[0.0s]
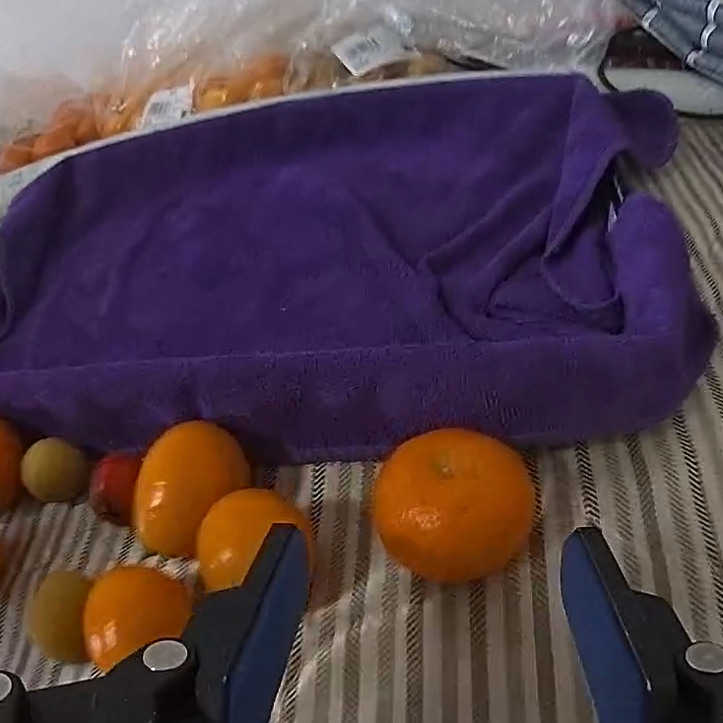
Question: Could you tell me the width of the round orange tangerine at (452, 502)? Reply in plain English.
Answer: To grasp the round orange tangerine at (452, 502), the gripper must open about 4.0 cm.

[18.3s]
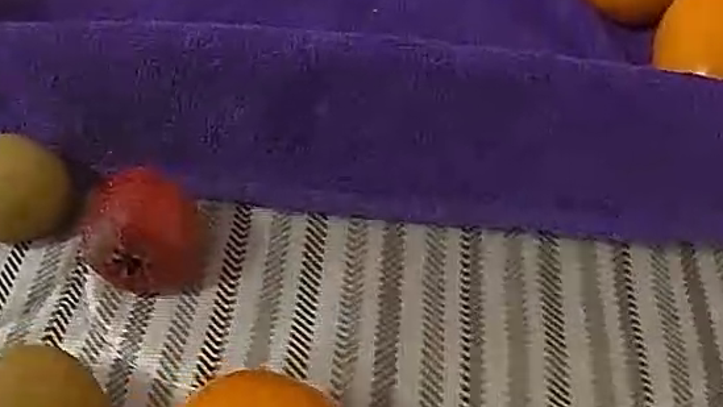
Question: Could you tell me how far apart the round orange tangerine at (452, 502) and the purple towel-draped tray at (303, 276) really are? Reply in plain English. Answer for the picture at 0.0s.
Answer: The real-world distance between the round orange tangerine at (452, 502) and the purple towel-draped tray at (303, 276) is approximately 13.6 cm.

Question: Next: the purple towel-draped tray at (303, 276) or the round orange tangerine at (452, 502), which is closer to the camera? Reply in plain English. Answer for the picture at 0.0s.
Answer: Between the purple towel-draped tray at (303, 276) and the round orange tangerine at (452, 502), the lens is nearest to the round orange tangerine.

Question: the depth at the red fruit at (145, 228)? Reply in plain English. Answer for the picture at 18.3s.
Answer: The camera is separated from the red fruit at (145, 228) by 14.7 cm.

